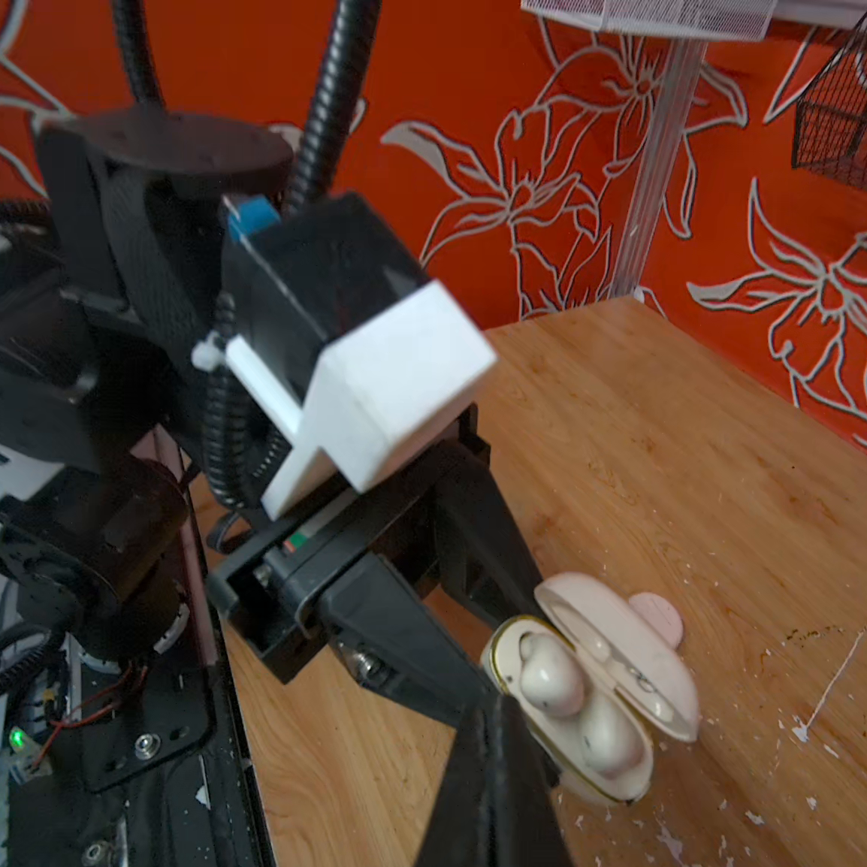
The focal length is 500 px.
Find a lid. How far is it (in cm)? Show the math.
Location: (586, 608)
Opposite edges: (606, 672), (653, 628)
Apparent size = sqrt((653 - 606)^2 + (672 - 628)^2) = 64 px
Physical size ≈ 1.8 cm
Depth = focal length * physical size / apparent size = 500 * 1.8 / 64 = 14.1 cm
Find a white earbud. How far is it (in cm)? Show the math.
Location: (551, 678)
Opposite edges: (520, 675), (584, 675)
Apparent size = 584 - 520 = 64 px
Physical size ≈ 1.7 cm
Depth = focal length * physical size / apparent size = 500 * 1.7 / 64 = 13.3 cm
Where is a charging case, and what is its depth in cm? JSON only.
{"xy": [636, 671], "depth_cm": 13.8}
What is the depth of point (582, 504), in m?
0.52
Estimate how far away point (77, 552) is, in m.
0.27
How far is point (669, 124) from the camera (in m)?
0.77
